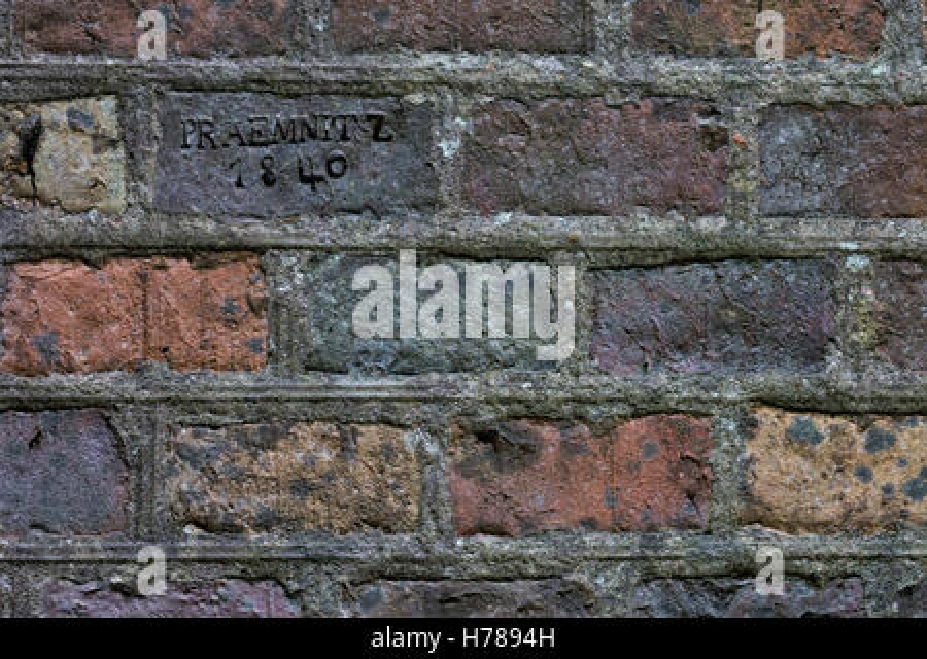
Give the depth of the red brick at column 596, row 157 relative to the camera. The red brick at column 596, row 157 sits about 68.4 cm away.
